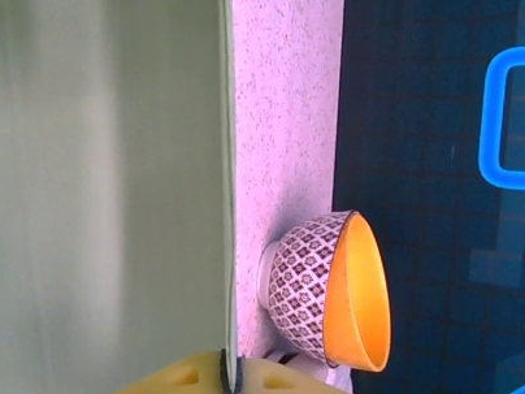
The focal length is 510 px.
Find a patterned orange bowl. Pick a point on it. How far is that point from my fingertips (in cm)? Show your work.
Where the fingertips would meet: pixel (234, 381), depth ≈ 9.3 cm
Patterned orange bowl: pixel (324, 297), depth ≈ 32.5 cm
Forward = object depth - fingertip depth = 32.5 - 9.3 = 23.2 cm
Right of the fingertips ≈ 6.1 cm
Down from the fingertips ≈ 3.2 cm
Total distance = sqrt(forward^2 + right^2 + down^2) = sqrt(23.2^2 + 6.1^2 + 3.2^2) = 24.2 cm
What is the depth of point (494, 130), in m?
0.486
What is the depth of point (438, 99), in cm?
50.4
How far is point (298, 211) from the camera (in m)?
0.453
